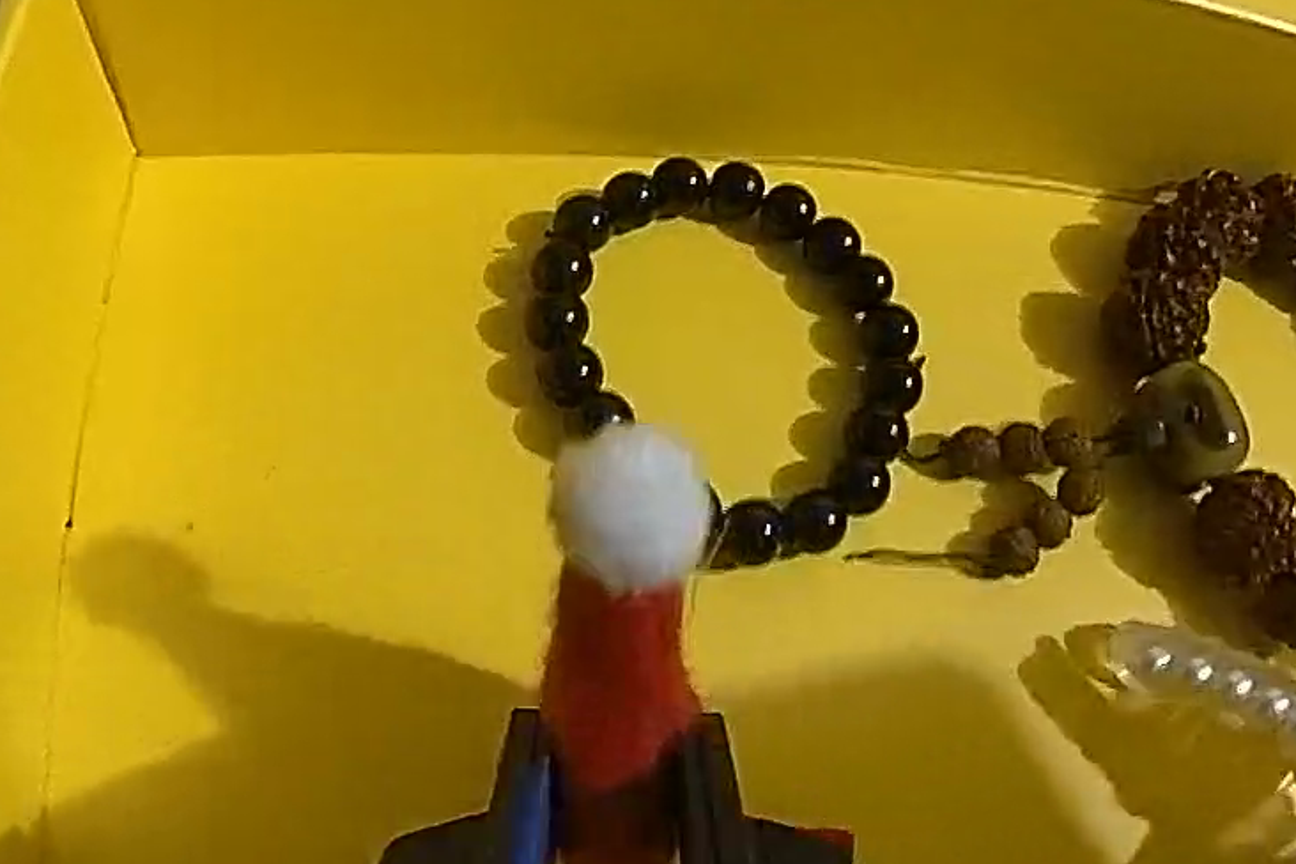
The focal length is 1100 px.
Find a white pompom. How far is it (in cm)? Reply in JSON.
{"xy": [631, 505], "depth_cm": 9.3}
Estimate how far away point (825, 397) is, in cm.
17.7
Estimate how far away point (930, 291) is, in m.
0.188
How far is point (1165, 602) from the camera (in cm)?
16.9
